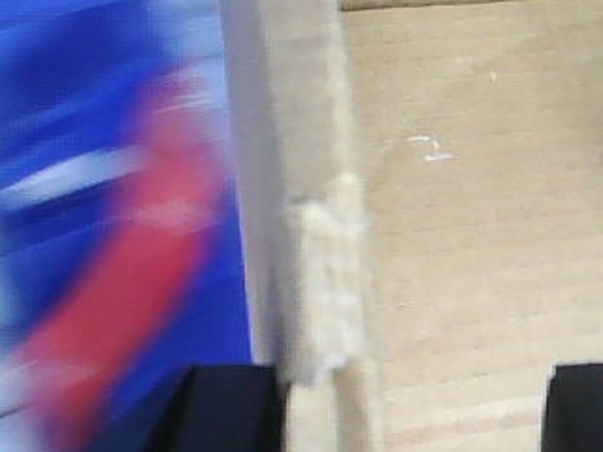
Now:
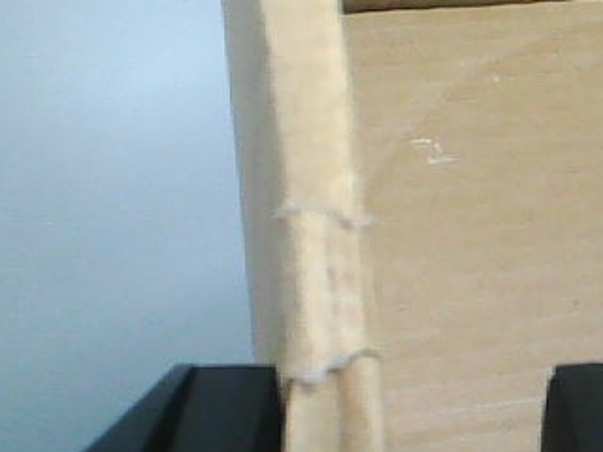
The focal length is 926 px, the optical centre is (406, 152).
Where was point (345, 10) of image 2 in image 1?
[342, 8]
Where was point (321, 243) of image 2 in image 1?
moved
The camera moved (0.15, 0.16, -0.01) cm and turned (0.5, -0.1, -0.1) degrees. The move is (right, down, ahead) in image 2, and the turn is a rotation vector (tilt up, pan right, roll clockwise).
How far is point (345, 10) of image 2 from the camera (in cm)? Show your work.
Match in image 1: (342, 8)
Lens distortion: small
Corrected for the turn = (342, 8) rotated by (-0.5, 0.1, 0.1) degrees = (344, 16)
Disparity in y = 16 - 10 = 6 px, too small to triangulate
Depth: about 34.7 cm
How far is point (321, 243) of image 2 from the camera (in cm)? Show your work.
Match in image 1: it moved, so can't triangulate
Depth: about 8.7 cm
